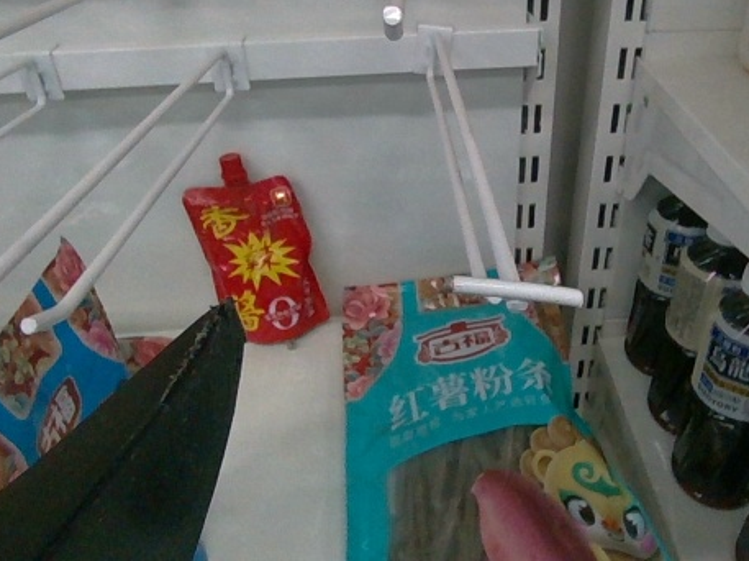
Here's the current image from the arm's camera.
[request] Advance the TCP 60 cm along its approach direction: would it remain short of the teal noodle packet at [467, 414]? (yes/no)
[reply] no
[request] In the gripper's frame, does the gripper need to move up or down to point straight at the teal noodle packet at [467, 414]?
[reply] down
